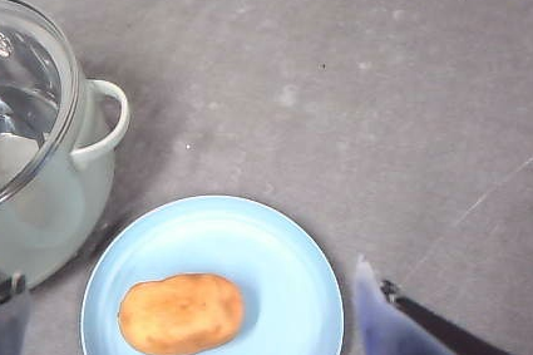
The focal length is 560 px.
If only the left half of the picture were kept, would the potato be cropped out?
No.
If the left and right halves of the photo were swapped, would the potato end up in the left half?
No.
